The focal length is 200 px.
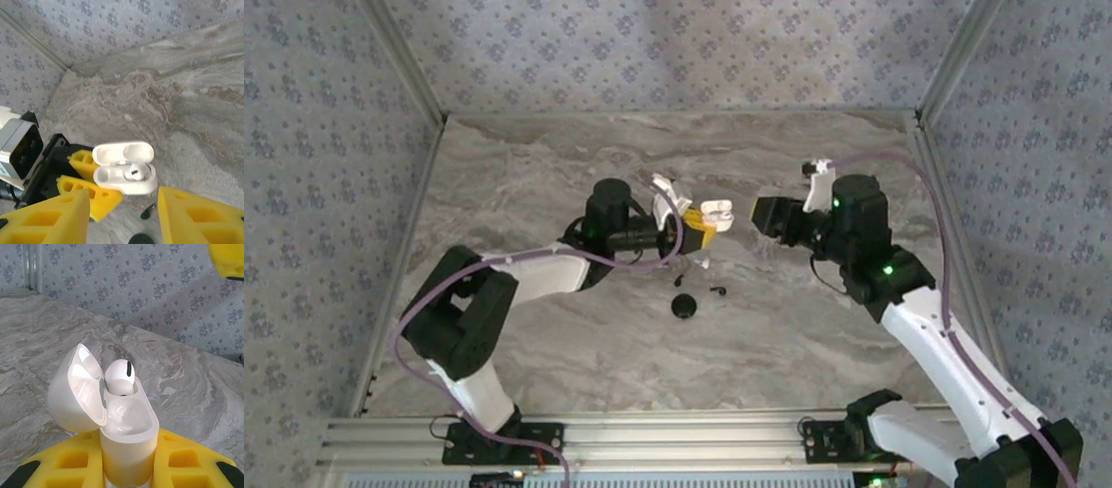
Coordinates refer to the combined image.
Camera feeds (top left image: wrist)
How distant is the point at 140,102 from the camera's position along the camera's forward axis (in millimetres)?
500

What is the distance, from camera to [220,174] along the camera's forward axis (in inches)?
12.33

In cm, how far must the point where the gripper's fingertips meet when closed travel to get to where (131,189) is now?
9.4

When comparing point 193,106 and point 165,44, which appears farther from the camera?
point 165,44

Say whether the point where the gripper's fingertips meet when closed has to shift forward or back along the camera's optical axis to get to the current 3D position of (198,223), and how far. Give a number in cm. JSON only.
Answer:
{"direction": "back", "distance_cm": 3.3}

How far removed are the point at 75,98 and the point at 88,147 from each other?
51.1 centimetres

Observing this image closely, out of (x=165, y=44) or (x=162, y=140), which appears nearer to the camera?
(x=162, y=140)

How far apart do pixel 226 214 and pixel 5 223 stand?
7.1 centimetres

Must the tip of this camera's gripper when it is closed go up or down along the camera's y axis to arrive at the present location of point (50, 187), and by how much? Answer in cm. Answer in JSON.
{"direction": "down", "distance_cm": 2.9}

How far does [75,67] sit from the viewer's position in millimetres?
837

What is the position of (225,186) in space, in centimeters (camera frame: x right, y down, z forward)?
(15.8, 9.8, 30.1)

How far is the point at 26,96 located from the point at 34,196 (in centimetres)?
68.8

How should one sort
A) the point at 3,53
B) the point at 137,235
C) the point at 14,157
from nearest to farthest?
the point at 14,157 < the point at 137,235 < the point at 3,53

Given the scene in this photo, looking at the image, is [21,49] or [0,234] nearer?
[0,234]

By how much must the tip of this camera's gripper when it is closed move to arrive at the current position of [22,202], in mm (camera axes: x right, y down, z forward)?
(-95, 40, 93)

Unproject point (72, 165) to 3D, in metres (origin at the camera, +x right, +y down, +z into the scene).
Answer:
(-0.053, 0.046, 0.210)

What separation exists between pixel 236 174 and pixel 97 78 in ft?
1.70

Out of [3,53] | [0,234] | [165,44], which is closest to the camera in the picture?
[0,234]

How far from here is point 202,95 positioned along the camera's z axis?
1.329 feet

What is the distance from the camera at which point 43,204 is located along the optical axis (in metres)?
0.07

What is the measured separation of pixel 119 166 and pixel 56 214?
0.396 ft

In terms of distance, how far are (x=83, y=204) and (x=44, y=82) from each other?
85.6 centimetres

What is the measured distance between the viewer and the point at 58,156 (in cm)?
21.9

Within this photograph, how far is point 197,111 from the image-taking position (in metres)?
0.39

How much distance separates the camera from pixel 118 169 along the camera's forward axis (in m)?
0.19

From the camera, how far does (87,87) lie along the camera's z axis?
2.275 feet

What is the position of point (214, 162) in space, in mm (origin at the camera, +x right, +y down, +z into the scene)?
(153, 67, 327)
